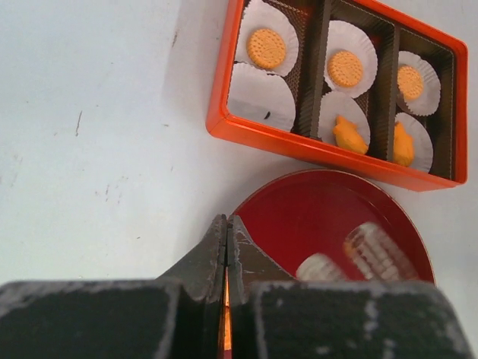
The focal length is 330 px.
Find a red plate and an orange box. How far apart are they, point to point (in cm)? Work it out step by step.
Red plate: at (299, 214), depth ≈ 37.4 cm
Orange box: at (398, 33), depth ≈ 41.1 cm
Gap in the image plane ≈ 26.3 cm
Depth gap = 41.1 - 37.4 = 3.7 cm
Distance = √(gap in the image plane² + depth gap²) = √(26.3² + 3.7²) = 26.6 cm
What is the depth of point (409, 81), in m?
0.44
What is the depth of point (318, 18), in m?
0.39
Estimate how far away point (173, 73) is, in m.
0.35
